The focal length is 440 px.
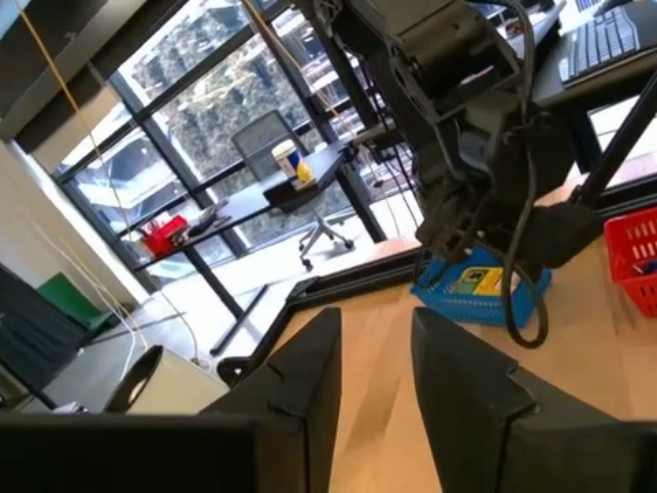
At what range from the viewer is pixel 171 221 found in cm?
274.8

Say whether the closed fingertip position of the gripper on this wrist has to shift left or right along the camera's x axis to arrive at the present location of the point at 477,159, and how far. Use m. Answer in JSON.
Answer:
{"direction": "right", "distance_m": 0.101}

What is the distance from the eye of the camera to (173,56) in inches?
139.48

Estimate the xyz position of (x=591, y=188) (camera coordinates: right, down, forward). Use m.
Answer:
(0.325, -0.072, 0.540)

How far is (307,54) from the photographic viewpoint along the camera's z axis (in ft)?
10.938

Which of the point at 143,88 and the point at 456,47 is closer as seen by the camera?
the point at 456,47

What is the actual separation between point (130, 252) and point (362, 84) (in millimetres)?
4010

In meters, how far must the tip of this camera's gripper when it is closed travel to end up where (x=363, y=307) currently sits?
0.632

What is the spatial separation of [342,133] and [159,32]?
1.630 meters

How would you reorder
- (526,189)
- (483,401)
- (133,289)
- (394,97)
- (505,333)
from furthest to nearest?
1. (133,289)
2. (394,97)
3. (505,333)
4. (526,189)
5. (483,401)

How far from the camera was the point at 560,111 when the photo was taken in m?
0.879

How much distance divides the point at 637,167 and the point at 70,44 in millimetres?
4029

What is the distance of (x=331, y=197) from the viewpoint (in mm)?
3473

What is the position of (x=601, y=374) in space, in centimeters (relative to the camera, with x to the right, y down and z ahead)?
(24.9, 11.7, 39.6)

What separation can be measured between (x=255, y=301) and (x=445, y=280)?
2.802 metres

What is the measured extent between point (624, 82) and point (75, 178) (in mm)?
4594

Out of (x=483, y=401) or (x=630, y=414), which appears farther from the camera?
(x=630, y=414)

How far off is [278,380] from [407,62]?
0.339m

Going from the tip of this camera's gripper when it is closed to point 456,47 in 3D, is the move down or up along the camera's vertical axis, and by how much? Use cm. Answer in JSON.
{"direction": "up", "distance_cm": 17.5}

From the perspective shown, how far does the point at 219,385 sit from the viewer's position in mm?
509

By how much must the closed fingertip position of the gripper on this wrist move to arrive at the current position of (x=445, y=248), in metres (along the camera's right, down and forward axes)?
(0.093, -0.018, 0.286)

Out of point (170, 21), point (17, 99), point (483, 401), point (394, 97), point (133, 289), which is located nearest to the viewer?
point (483, 401)

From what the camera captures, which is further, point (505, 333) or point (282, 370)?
point (505, 333)

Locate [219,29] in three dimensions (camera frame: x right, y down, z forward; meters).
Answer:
(-0.824, -1.644, 3.366)

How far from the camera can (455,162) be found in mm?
382

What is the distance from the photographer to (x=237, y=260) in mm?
4182

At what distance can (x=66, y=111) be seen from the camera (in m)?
3.927
